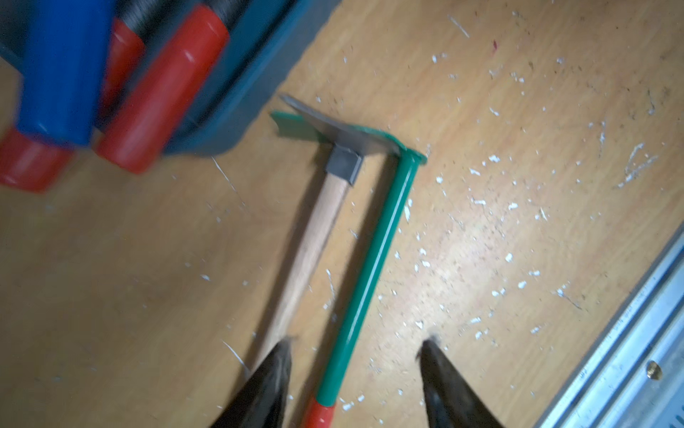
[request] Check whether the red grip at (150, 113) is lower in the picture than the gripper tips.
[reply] No.
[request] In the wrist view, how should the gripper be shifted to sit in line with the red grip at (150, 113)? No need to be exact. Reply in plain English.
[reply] To center the red grip at (150, 113) on the tool axis, the gripper moves 12 cm to the left and 7 cm up.
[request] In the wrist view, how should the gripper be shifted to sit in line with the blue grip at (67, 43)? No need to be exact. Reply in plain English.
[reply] To center the blue grip at (67, 43) on the tool axis, the gripper moves 14 cm to the left and 11 cm up.
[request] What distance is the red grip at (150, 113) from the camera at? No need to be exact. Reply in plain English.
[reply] The red grip at (150, 113) is at a depth of 14 cm.
